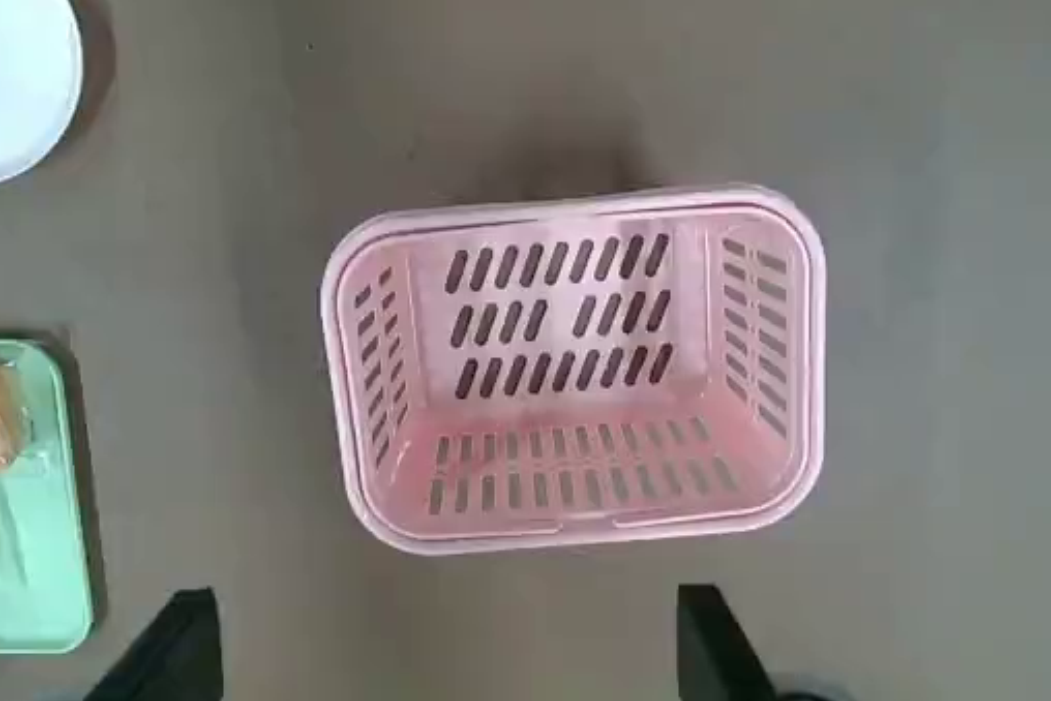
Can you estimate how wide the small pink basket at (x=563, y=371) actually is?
10.9 inches
